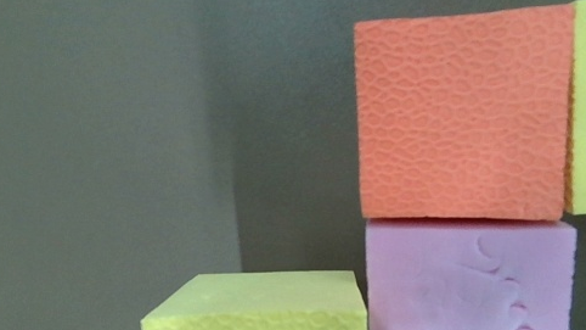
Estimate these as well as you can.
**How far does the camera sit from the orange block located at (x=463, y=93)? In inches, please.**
5.4

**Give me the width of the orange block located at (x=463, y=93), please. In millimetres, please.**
59

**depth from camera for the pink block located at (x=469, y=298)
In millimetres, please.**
150

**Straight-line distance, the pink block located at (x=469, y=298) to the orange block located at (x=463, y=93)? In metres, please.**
0.064

